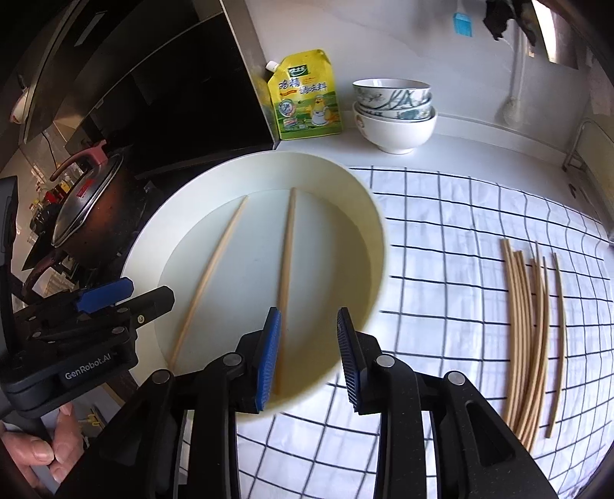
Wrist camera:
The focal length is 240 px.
Operator: Camera-to-spot at pixel (133, 196) range? Answer in cm. No need to be exact.
Robot: 28
Operator: What is the depth value of the spot at pixel (356, 387)? Answer in cm. No need to be exact.
Robot: 7
Operator: From the camera, how far is the spot at pixel (202, 441)? Answer in cm. No need to be exact.
Robot: 4
Operator: In terms of depth, which comes first from the camera: the spot at pixel (245, 148) or the spot at pixel (435, 234)?
Robot: spot at pixel (435, 234)
Operator: Is the spot at pixel (375, 304) more in the foreground than the spot at pixel (243, 257)? (Y/N)
Robot: Y.
